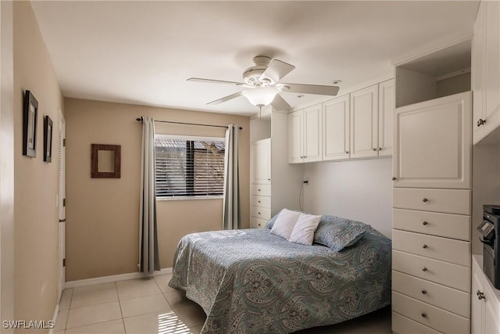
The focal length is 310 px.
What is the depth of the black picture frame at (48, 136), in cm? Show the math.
Edge pixels: (48, 116), (48, 162)
True span: about 36.9 cm
Span in the image = 162 - 116 = 46 px
Depth = focal length * true span / span in the image = 310 * 36.9 / 46 = 248.7 cm
